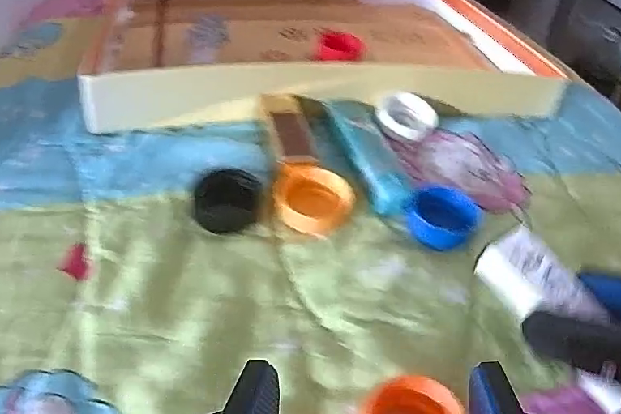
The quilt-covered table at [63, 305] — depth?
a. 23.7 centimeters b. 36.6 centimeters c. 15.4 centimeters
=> c
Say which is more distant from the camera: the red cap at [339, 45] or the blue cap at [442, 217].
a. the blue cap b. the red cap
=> b
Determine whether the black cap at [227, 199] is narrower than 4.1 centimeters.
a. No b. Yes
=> b
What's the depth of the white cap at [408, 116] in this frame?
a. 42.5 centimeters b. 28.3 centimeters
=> b
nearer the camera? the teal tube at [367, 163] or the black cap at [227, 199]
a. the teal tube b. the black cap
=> b
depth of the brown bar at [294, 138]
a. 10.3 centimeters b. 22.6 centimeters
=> b
